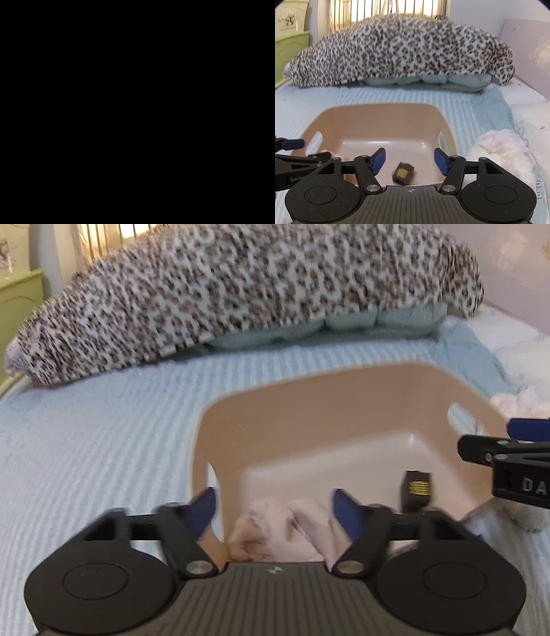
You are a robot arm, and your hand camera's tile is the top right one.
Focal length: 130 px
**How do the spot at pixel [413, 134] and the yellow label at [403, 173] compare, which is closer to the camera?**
The yellow label at [403, 173]

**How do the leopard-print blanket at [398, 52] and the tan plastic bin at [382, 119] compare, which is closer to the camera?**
The tan plastic bin

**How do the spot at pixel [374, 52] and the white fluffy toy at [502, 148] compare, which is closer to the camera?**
The white fluffy toy at [502, 148]

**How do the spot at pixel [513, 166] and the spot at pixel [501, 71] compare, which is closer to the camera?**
The spot at pixel [513, 166]

